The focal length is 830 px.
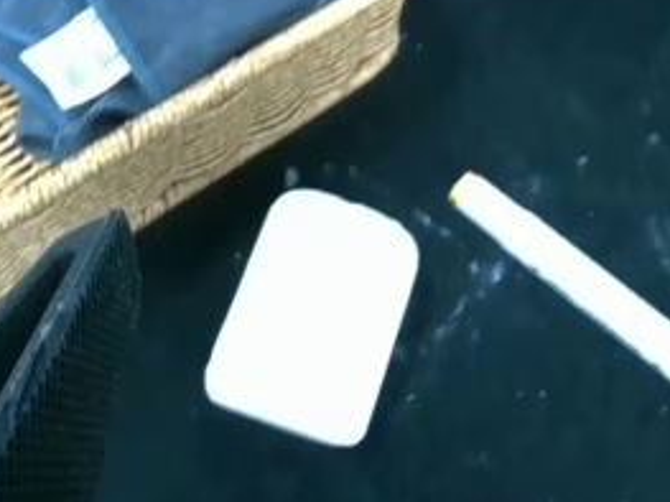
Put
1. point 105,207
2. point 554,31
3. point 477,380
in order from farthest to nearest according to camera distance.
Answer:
point 554,31
point 477,380
point 105,207

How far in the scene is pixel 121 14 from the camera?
291 millimetres

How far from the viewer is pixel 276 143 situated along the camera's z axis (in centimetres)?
34.0

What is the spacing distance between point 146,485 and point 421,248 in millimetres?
136

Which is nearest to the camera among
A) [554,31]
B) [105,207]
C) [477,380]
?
[105,207]

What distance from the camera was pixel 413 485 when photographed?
29.7cm

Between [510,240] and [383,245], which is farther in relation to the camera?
[510,240]

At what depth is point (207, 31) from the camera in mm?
290

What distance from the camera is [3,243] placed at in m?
0.26

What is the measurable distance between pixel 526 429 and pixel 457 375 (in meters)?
0.03

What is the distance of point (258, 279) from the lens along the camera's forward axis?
29.5 cm

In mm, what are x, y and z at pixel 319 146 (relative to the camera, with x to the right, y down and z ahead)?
(-6, -43, 341)

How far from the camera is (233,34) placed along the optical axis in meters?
0.29

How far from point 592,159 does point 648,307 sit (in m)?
0.07

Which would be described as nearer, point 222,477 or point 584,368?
point 222,477

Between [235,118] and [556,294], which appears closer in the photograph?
[235,118]

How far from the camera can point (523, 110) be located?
1.174 ft

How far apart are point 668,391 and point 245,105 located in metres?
0.20

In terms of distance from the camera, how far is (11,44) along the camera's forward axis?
31.5cm

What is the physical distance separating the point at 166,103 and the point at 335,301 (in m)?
0.09

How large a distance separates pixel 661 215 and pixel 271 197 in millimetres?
166

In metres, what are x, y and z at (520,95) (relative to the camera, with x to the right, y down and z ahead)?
(0.083, -0.069, 0.361)

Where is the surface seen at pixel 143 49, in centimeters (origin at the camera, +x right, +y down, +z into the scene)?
(-6.6, -7.0, 29.1)
